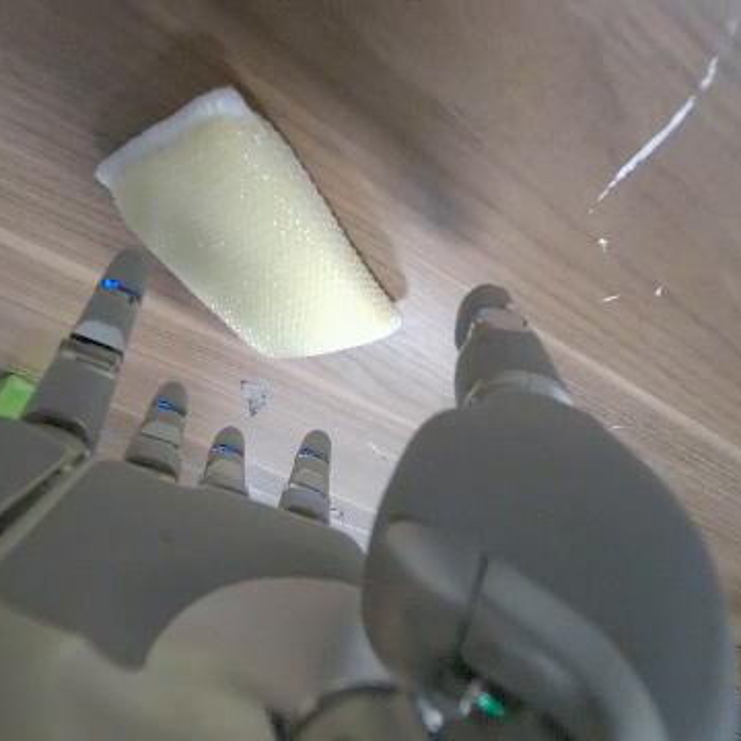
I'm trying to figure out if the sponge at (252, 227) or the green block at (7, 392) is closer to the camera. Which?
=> the sponge
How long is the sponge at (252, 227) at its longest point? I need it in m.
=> approx. 0.099 m
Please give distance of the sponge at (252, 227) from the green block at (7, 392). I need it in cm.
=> approx. 31.6 cm
